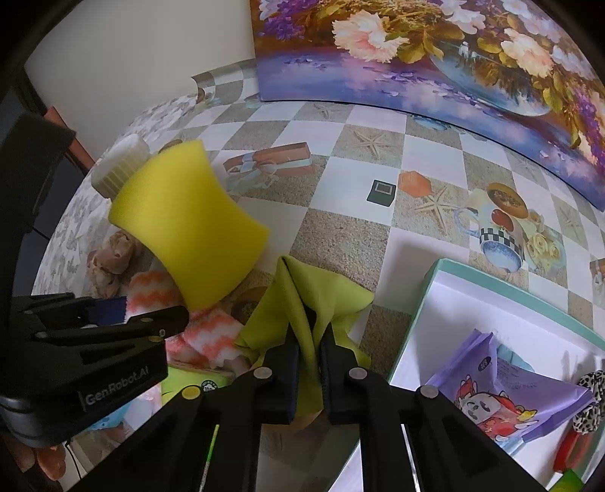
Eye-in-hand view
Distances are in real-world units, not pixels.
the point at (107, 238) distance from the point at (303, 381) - 303 mm
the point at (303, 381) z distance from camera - 100 mm
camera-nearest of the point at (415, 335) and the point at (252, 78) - The point at (415, 335)
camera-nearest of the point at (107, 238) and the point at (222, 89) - The point at (107, 238)
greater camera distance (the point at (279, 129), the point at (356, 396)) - The point at (279, 129)
